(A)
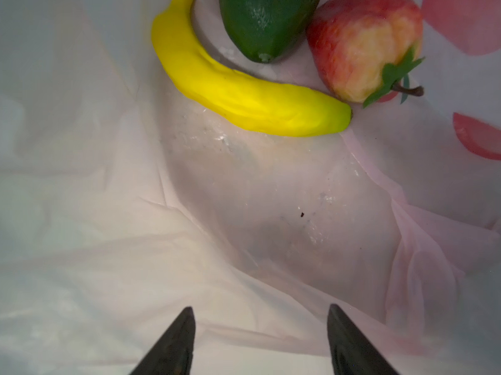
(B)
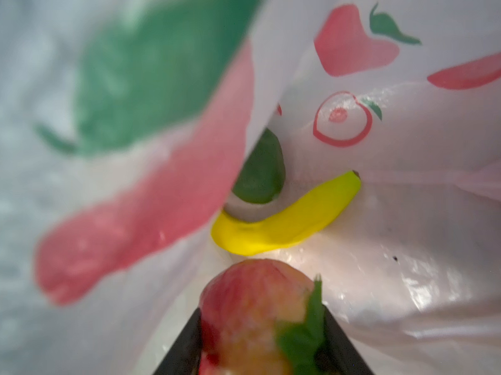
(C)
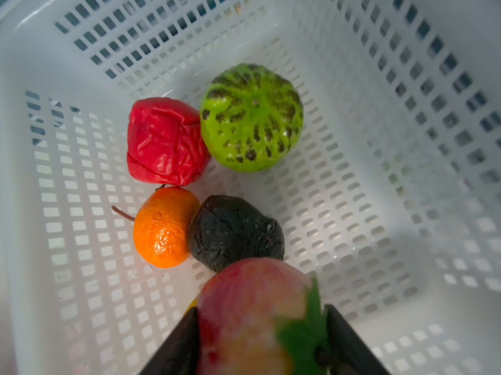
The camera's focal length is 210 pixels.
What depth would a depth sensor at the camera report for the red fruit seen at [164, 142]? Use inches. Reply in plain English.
6.3 inches or so.
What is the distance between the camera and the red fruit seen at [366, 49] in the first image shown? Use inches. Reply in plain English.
Somewhere near 5.0 inches.
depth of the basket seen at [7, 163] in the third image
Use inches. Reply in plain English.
Somewhere near 5.4 inches.
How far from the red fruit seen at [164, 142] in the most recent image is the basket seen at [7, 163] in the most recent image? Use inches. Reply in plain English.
Looks like 3.7 inches.
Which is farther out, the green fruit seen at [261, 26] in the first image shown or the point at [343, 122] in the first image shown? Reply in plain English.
That's the point at [343, 122] in the first image shown.
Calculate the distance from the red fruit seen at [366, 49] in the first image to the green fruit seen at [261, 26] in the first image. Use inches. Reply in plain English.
Around 2.6 inches.
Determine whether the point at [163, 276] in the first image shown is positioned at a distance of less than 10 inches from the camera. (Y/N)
Y.
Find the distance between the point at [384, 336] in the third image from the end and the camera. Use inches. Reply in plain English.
It's about 6.4 inches away.
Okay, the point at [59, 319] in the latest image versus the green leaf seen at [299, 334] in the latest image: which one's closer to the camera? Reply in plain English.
The closer one is the green leaf seen at [299, 334] in the latest image.
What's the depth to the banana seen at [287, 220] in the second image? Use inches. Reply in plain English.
The depth is 8.2 inches.
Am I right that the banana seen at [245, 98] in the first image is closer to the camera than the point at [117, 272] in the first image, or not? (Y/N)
Y.
